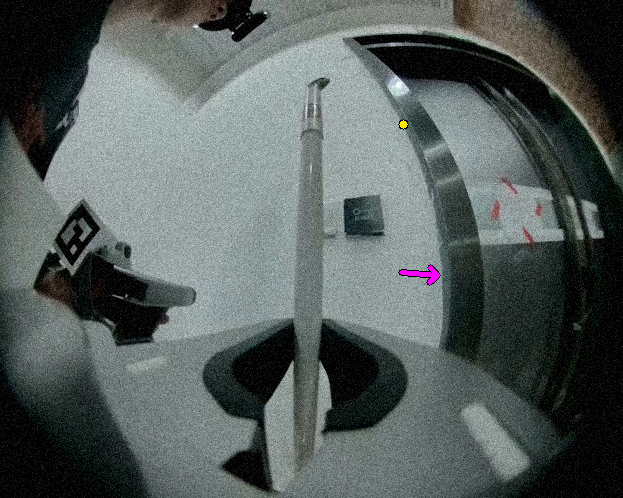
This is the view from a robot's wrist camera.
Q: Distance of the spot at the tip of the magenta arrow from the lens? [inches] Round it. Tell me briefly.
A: That's 9 inches.
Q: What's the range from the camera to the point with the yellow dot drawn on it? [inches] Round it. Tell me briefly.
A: About 13 inches.
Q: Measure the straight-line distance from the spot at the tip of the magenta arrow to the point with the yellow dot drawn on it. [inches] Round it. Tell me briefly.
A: I'd say 17 inches.
